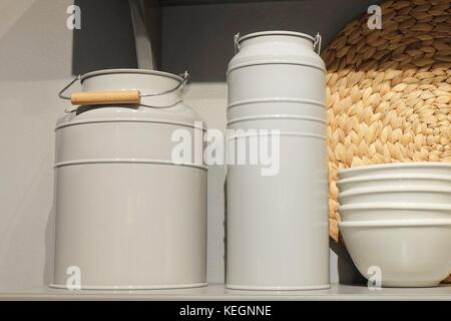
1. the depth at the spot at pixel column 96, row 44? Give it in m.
1.54 meters
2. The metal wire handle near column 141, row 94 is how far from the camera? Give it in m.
1.33 meters
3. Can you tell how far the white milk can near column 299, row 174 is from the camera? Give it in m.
1.29 meters
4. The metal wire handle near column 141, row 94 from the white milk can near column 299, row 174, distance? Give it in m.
0.21 meters
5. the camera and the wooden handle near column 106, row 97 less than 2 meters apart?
yes
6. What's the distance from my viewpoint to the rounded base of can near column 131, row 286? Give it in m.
1.28 meters
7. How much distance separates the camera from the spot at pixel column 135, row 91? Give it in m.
1.30 meters
